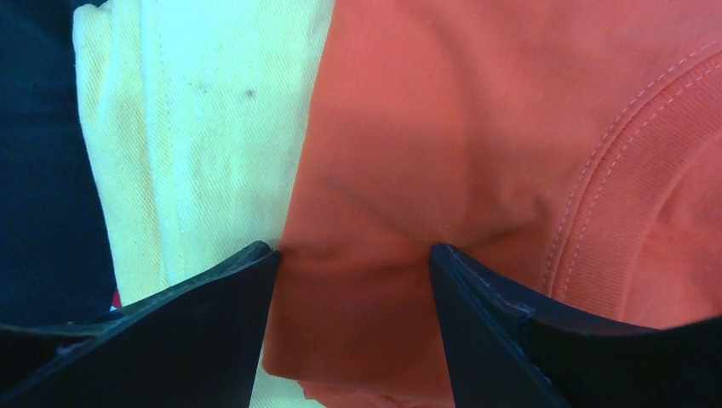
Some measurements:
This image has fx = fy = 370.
Give the depth of the point at (80, 242) relative to the camera. Roughly is fine.
Answer: 0.19 m
Estimate depth: the point at (509, 144). Roughly is fine.
Answer: 0.12 m
Please compare the point at (348, 357) and the point at (660, 187) and say which is nearer to the camera.
Answer: The point at (660, 187)
I'm wondering how far the point at (185, 358) is from the point at (94, 97). Roughly is fine.
Answer: 0.14 m
At what distance from the camera does the point at (185, 358) appear? Roughly is fine.
Answer: 0.07 m
Is the point at (176, 106) less than 0.2 m out from the lens? Reply YES or NO.
Answer: YES
Work out how far the point at (94, 97) is from the camera's viewpoint. Roughly is fine.
Answer: 0.16 m
